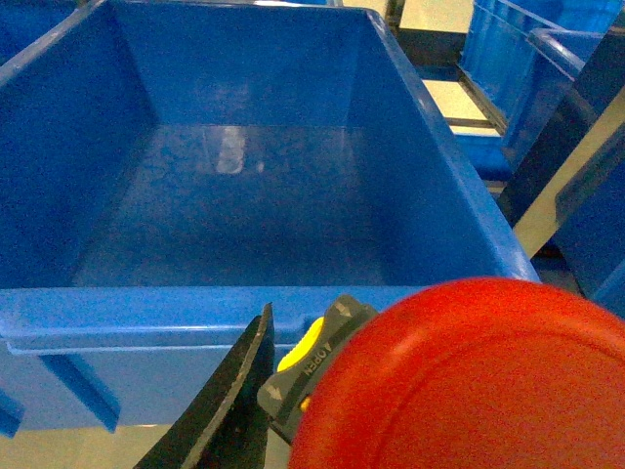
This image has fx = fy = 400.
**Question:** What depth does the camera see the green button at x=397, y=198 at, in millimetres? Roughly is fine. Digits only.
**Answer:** green button not visible

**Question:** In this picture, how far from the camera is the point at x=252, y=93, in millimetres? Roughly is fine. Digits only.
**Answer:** 580

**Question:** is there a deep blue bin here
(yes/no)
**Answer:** yes

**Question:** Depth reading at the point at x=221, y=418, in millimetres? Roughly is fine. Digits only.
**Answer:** 67

